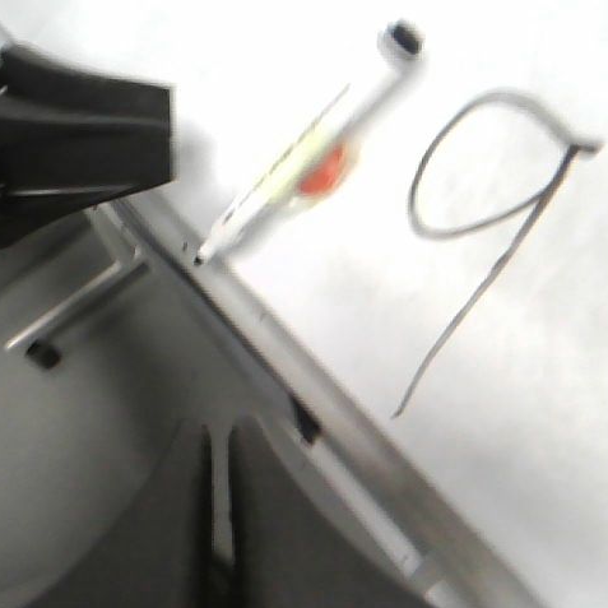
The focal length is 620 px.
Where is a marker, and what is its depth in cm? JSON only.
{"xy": [357, 101], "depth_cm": 25.3}
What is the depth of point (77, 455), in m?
1.274
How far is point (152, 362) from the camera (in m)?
1.310
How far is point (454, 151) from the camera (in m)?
0.229
